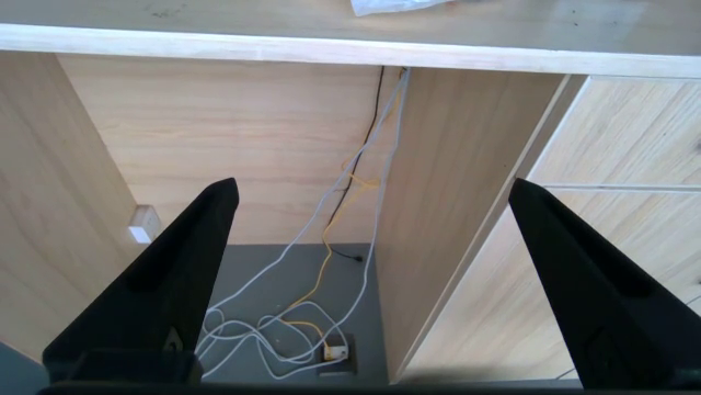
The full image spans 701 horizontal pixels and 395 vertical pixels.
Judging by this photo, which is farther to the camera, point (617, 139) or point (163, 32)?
point (617, 139)

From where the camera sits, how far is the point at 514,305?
0.578m

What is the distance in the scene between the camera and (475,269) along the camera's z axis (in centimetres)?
48.9

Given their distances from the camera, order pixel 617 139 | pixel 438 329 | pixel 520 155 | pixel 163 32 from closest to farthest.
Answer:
pixel 163 32 → pixel 617 139 → pixel 520 155 → pixel 438 329

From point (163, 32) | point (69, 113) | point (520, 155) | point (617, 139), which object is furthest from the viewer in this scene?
point (69, 113)

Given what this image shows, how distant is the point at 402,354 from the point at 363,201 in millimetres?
432

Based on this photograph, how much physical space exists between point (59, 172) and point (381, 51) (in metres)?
0.784

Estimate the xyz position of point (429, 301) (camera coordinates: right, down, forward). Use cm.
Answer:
(13.5, 16.5, 64.6)

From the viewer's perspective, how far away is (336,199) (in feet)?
3.510

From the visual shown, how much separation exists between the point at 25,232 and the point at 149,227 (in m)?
0.374

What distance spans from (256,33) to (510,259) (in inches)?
15.68

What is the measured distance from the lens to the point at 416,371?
0.823 metres

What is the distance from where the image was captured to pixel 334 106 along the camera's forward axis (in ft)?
2.754

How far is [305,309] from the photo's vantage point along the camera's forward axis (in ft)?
3.558

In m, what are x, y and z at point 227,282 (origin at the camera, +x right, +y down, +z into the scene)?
(-0.387, 0.231, 1.125)

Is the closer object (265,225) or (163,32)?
(163,32)

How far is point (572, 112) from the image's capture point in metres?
0.292

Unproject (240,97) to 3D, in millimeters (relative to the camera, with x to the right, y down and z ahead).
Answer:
(-251, -245, 811)

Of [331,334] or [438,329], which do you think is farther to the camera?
[331,334]

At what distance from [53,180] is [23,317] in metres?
0.256

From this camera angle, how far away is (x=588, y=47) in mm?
252

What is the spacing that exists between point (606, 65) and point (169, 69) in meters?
0.773

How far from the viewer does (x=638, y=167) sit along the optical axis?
0.345m
